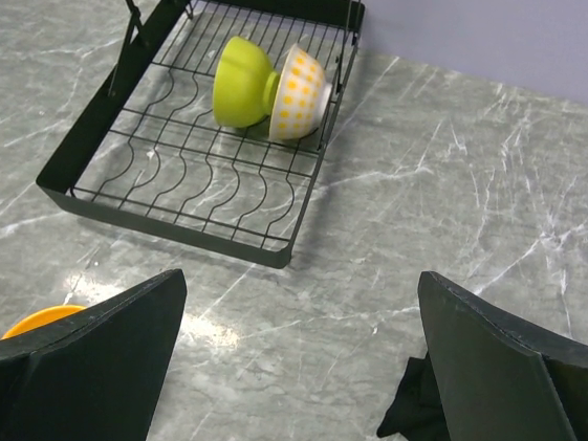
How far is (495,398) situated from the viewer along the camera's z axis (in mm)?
85

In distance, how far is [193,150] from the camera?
541mm

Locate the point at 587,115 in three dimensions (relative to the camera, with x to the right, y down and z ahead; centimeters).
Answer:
(43.2, -15.5, 58.3)

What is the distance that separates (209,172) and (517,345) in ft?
1.631

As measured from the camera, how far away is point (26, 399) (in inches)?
2.73

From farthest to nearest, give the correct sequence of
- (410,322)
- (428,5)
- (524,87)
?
(524,87) > (428,5) > (410,322)

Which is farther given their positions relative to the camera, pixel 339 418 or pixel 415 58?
pixel 415 58

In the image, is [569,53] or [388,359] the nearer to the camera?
[388,359]

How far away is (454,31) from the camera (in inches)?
22.56

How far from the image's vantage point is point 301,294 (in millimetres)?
468

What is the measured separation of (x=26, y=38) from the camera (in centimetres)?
66.0

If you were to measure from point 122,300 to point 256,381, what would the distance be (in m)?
0.348

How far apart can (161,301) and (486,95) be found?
0.613 m

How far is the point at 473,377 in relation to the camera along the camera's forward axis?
9.7cm

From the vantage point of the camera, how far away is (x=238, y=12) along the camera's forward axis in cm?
66.9

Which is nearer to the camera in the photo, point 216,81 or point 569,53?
point 216,81

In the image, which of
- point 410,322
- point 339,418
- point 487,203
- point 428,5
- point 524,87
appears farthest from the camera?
point 524,87

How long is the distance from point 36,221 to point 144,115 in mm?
194

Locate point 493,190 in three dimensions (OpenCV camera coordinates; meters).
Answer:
(0.261, -0.040, 0.527)

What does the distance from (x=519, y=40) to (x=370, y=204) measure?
312 mm

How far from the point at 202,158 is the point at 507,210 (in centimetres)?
40.2

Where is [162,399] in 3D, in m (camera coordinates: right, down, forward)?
(-0.133, 0.182, 0.420)

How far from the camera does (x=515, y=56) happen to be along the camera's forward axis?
1.874ft
